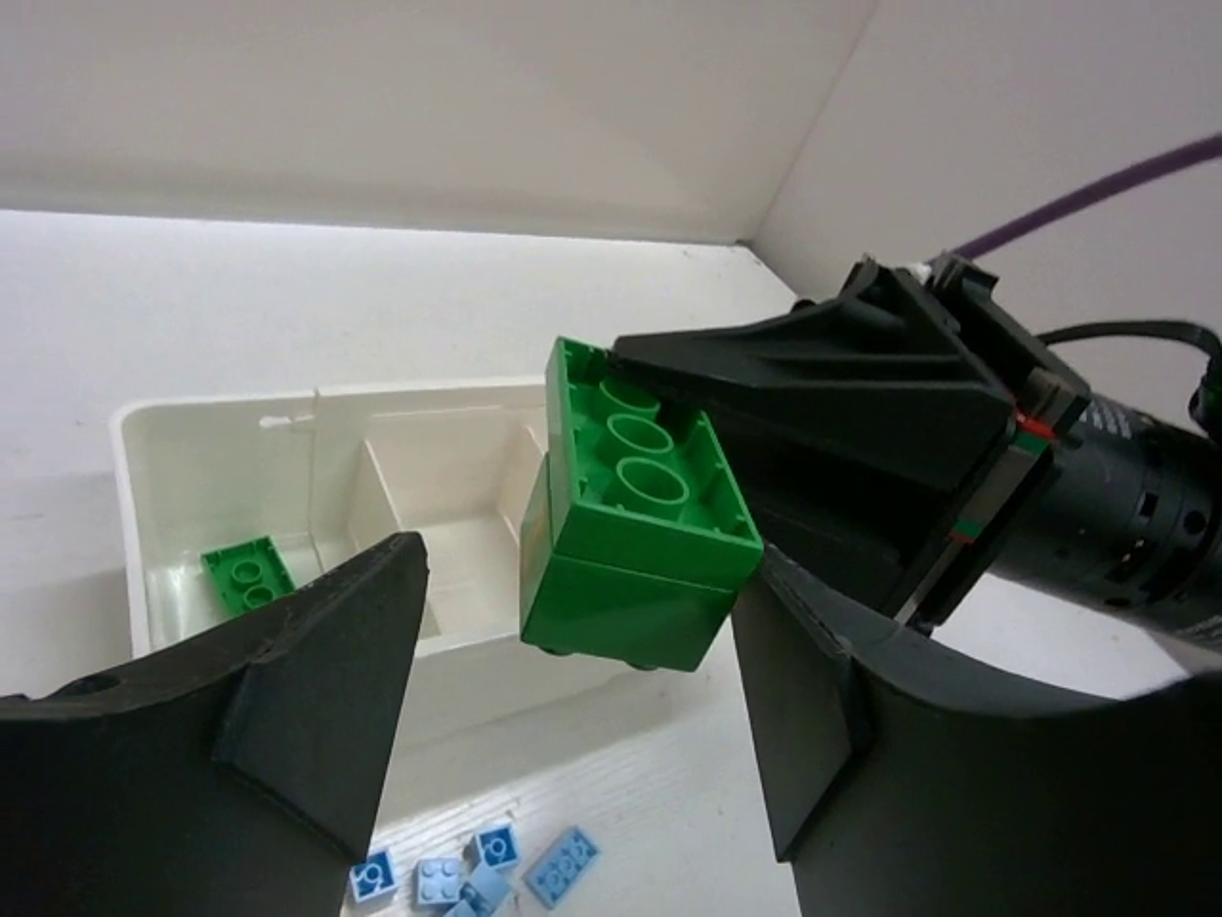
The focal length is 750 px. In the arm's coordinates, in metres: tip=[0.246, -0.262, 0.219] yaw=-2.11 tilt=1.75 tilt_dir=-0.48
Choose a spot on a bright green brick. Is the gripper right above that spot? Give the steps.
Bright green brick: pixel (592, 610)
Going straight down, the gripper lands at: (585, 550)
Error right in the image ≈ -0.002 m
Error up in the image ≈ -0.026 m
Image right, in the arm's axes = (cos(yaw), sin(yaw)) = (cos(-2.11), sin(-2.11)) = (-0.513, -0.858)
Image up, in the arm's axes = (-sin(yaw), cos(yaw)) = (0.858, -0.513)
Move = error right × image right + error up × image up = -0.002 × (-0.513, -0.858) + (-0.026) × (0.858, -0.513) = (-0.021, 0.015) m
Goal = tip + move = (0.246, -0.262) + (-0.021, 0.015) = (0.225, -0.247) m
Distance to move = √((-0.021)² + 0.015²) = 0.026 m
Lined up (within 0.02 m)? 0.026 ≥ 0.02, so no
